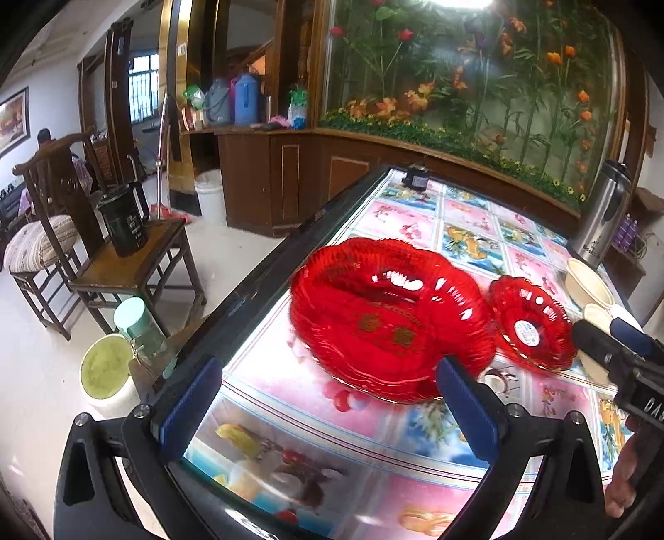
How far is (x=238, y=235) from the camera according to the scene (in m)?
1.72

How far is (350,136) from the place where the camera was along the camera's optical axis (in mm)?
1239

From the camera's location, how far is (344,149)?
1315 mm

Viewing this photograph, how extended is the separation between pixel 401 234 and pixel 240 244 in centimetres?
142.8

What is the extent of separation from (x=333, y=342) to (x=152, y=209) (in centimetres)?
247.2

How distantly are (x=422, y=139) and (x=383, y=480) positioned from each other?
1.45 m

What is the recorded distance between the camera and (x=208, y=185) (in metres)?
1.64

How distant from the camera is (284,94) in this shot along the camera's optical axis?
1225 millimetres

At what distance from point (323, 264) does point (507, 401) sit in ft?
0.83

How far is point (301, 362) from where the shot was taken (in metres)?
0.22

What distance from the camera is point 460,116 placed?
101.4cm

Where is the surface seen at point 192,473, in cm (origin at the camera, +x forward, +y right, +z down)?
(13.2, -10.4, 14.5)

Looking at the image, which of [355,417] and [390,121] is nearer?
[355,417]

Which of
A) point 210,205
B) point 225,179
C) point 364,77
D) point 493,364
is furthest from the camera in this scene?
point 210,205

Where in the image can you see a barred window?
[143, 87]

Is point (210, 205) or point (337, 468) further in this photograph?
point (210, 205)

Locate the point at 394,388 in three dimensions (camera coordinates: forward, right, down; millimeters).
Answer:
(202, 56, 92)

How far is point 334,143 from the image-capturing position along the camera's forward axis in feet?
4.30

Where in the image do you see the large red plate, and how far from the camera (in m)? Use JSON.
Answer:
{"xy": [390, 320], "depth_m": 0.270}
